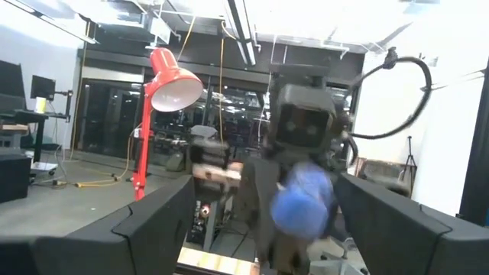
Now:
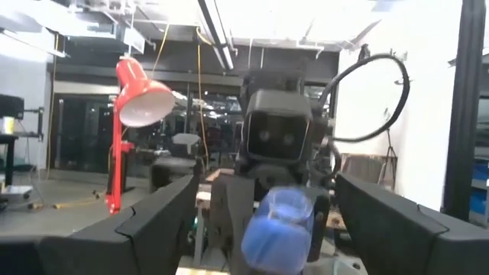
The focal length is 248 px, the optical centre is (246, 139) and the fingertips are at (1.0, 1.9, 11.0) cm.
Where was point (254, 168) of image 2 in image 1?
[280, 153]
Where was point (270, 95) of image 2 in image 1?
[297, 89]
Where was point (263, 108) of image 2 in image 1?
[291, 101]
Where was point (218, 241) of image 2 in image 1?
[243, 215]
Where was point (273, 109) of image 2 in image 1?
[300, 103]
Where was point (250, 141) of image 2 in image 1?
[278, 130]
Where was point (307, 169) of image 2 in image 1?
[326, 158]
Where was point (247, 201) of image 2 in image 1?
[272, 180]
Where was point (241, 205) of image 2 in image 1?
[266, 183]
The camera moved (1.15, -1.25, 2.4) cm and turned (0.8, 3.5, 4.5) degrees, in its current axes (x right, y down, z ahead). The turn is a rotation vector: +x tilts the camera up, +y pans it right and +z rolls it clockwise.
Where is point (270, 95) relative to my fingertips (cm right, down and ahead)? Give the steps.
Same point in image 1: (297, 89)
Lens distortion: small
Corrected for the turn = (297, 89) rotated by (-0.8, -3.5, -4.5) degrees = (277, 90)
Parallax in x = 277 - 270 = 7 px, too small to triangulate
Depth: about 18.6 cm
Right of the camera = (x - centre x) * depth / focal length = (270 - 246) * 18.6 / 248 = 1.8 cm
Down from the camera = (y - centre y) * depth / focal length = (95 - 139) * 18.6 / 248 = -3.3 cm
From the fingertips = (right, down, depth) - fingertips = (1.8, -3.3, 18.6) - (1.0, 1.9, 11.0) = (0.8, -5.2, 7.6) cm
Between the fingers? no
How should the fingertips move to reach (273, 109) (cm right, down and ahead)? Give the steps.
Same point in image 1: (300, 103)
Lens distortion: small
Corrected for the turn = (300, 103) rotated by (-0.8, -3.5, -4.5) degrees = (281, 103)
Parallax in x = 281 - 273 = 8 px, too small to triangulate
Depth: about 17.1 cm
Right of the camera = (x - centre x) * depth / focal length = (273 - 246) * 17.1 / 248 = 1.9 cm
Down from the camera = (y - centre y) * depth / focal length = (109 - 139) * 17.1 / 248 = -2.1 cm
From the fingertips = (right, down, depth) - fingertips = (1.9, -2.1, 17.1) - (1.0, 1.9, 11.0) = (0.9, -4.0, 6.1) cm
Between the fingers? no
